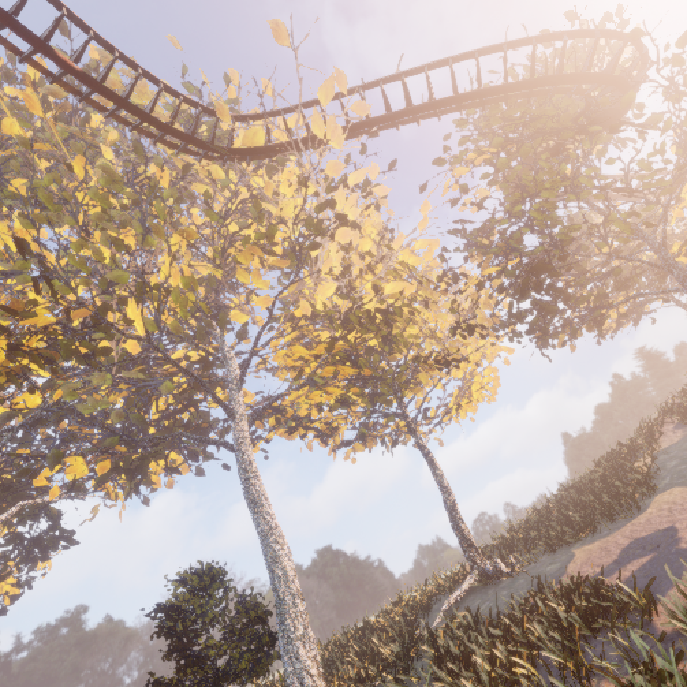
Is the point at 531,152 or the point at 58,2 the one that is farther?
the point at 531,152

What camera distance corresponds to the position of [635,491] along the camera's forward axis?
827 inches

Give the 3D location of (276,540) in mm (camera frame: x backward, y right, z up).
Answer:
(-18202, -2693, -7822)

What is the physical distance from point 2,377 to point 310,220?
48.3 feet

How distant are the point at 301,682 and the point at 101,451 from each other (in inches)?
545

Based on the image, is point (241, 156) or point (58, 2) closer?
point (58, 2)

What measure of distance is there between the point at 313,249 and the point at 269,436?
1247 cm

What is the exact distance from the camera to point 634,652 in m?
9.00

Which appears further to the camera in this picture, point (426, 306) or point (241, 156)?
point (426, 306)

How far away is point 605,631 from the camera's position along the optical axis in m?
11.2

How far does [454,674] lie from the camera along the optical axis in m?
13.4

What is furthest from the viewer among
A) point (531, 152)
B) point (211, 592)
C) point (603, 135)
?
point (531, 152)

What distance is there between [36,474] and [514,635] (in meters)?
23.0

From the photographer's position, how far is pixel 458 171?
20.8 metres

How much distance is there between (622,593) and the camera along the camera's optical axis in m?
12.1

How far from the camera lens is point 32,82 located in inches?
1070

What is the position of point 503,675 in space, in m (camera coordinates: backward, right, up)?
(-12.00, 4.17, -8.59)

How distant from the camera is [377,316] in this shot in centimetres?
2319

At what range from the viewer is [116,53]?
46.0 ft

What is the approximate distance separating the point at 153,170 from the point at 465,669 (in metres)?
24.8

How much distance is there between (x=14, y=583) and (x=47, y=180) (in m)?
31.7

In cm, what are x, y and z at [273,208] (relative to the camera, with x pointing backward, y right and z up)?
(-2005, -325, 640)

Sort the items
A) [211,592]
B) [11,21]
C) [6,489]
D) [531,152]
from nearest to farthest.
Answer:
[11,21], [211,592], [531,152], [6,489]
